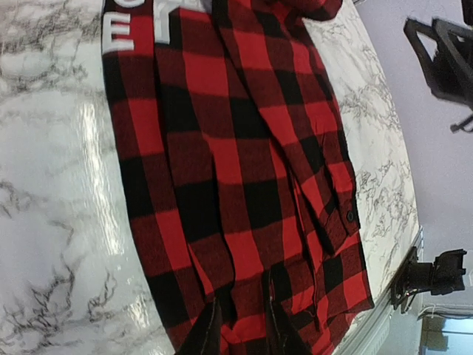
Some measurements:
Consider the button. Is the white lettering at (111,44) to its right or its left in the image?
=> left
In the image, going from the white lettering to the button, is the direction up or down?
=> down
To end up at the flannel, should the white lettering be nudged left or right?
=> right
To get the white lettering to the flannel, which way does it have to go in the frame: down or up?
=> down
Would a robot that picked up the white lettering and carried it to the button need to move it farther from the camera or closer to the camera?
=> farther
